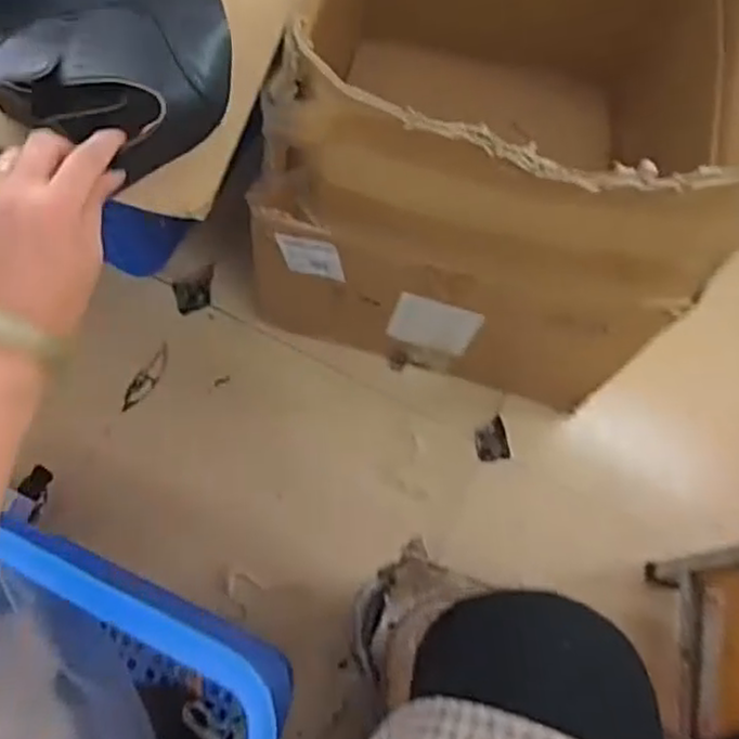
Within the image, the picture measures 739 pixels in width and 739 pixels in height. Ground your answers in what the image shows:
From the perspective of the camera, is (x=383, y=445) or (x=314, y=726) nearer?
(x=314, y=726)

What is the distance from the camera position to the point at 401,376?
3.814 feet

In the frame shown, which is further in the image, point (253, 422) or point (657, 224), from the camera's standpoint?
point (253, 422)

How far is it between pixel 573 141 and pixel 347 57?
436mm

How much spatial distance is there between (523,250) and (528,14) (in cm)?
68.6

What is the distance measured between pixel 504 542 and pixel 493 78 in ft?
2.53

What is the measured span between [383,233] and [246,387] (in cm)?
43.3

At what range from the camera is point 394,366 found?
1.16 m

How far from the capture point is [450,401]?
3.806 feet

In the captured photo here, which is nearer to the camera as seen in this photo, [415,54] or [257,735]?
[257,735]

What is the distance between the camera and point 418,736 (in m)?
0.45

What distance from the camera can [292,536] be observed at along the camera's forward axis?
109.5 cm

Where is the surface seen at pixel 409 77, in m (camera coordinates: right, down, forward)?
(0.074, -0.547, 1.339)

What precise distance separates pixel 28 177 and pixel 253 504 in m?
0.79

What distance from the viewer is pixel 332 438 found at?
3.709 feet

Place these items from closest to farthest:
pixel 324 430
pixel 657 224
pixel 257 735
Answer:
1. pixel 257 735
2. pixel 657 224
3. pixel 324 430

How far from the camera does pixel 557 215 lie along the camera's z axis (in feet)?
2.14

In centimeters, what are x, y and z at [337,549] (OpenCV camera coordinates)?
(-5.0, 23.6, 109.6)

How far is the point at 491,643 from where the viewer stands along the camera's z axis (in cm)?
46.0

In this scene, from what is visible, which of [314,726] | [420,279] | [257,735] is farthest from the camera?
[314,726]

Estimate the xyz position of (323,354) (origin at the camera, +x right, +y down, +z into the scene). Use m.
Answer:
(-0.074, -0.029, 1.163)

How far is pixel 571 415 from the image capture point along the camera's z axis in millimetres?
1157

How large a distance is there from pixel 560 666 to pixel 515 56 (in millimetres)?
1089
